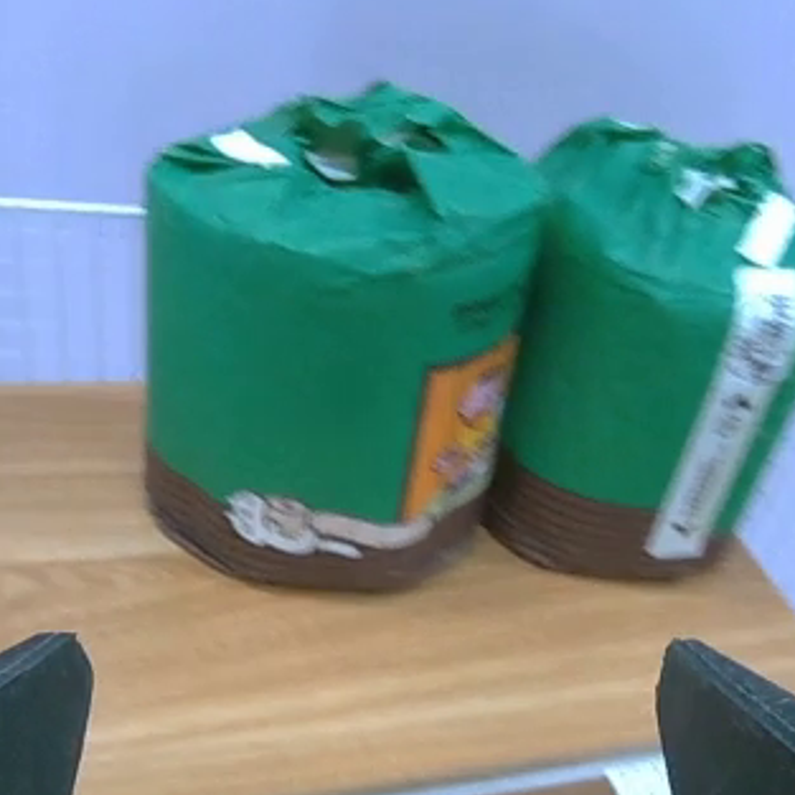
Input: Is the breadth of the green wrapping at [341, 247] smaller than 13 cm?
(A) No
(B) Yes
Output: B
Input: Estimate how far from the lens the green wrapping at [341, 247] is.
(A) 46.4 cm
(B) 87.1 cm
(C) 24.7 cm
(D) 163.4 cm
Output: C
